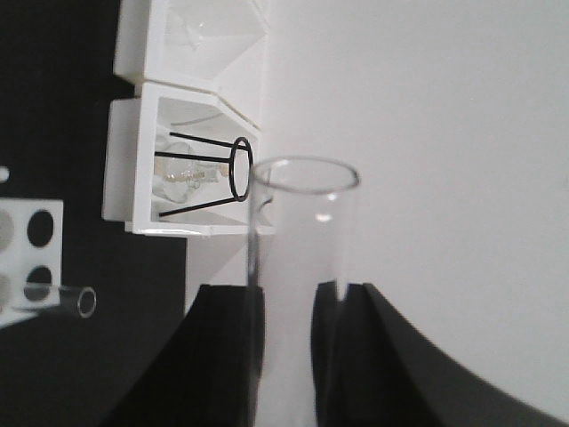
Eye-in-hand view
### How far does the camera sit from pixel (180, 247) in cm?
64.4 centimeters

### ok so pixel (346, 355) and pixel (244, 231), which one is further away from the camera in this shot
Pixel (244, 231)

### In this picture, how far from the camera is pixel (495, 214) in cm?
60.0 centimeters

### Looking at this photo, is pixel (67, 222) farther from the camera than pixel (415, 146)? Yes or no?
No

